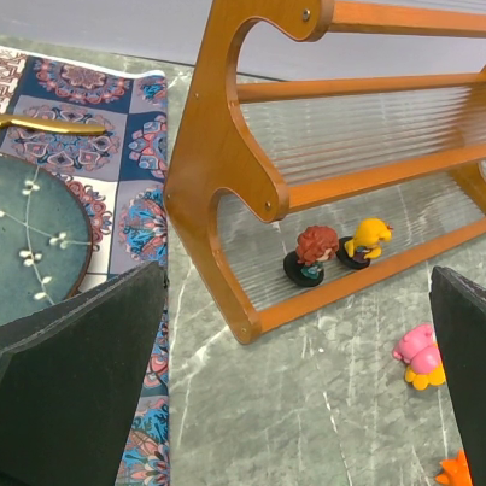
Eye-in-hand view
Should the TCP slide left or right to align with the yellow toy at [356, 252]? right
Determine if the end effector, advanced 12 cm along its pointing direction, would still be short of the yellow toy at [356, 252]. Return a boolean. True
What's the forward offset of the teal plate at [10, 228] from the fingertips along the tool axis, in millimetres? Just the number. 175
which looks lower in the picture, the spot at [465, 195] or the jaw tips The jaw tips
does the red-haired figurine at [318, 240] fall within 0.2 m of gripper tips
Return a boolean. False
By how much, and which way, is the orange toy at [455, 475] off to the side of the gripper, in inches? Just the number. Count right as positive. +5.2
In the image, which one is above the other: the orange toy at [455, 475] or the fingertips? The fingertips
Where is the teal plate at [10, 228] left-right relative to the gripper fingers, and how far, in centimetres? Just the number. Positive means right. -27.0
